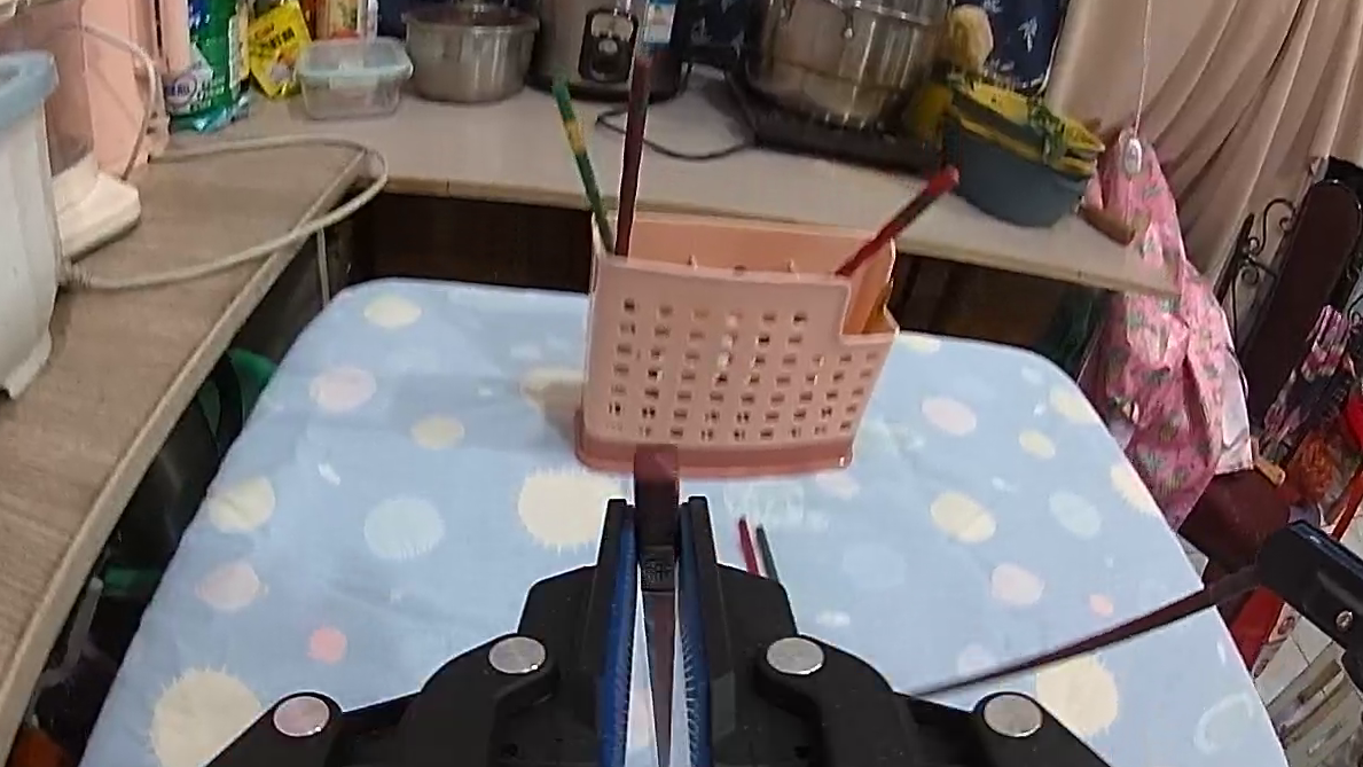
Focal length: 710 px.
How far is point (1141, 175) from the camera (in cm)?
100.7
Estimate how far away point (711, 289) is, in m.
0.37
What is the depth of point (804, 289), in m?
0.37
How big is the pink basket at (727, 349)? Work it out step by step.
Physical size ≈ 15.9 cm
Edges: (729, 476), (747, 222)
Size in the image = √((747 − 729)² + (476 − 222)²) = 255 px
